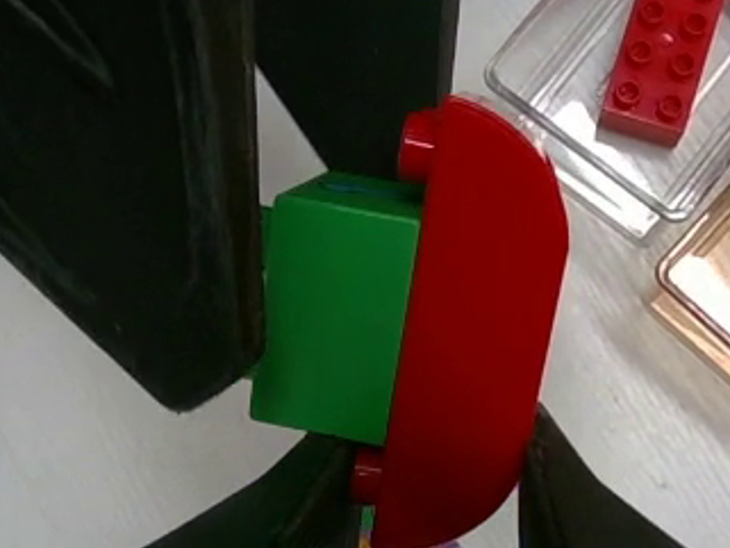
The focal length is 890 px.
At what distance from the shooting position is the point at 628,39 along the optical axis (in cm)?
32.1

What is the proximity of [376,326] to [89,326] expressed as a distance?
0.113 feet

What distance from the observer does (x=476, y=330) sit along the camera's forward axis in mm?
114

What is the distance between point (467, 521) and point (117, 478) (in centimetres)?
25.8

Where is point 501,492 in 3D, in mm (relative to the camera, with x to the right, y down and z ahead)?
(19, 30, 119)

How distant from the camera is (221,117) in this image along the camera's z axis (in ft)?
0.279

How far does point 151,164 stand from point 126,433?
0.929 feet

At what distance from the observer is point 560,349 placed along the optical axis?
32.9 cm

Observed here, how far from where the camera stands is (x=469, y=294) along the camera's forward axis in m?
0.113

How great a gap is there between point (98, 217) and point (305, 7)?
0.212ft

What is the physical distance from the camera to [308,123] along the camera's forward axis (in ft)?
0.496

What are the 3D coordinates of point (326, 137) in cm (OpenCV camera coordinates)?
(-0.6, -2.2, 15.1)

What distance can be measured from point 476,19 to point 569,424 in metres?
0.163

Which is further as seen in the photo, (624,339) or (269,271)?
(624,339)

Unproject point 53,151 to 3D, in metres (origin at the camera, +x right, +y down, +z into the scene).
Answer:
(-0.030, -0.012, 0.092)

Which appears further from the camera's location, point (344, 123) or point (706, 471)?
point (706, 471)

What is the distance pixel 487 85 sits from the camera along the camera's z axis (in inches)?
13.78

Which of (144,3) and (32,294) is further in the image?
(32,294)

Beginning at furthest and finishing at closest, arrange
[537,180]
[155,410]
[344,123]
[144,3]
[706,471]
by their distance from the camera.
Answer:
1. [155,410]
2. [706,471]
3. [344,123]
4. [537,180]
5. [144,3]

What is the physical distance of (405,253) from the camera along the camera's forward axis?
0.113 m

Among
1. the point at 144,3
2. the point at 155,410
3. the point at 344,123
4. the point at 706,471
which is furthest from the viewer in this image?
the point at 155,410

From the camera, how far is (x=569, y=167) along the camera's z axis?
340 millimetres

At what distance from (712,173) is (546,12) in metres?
0.091
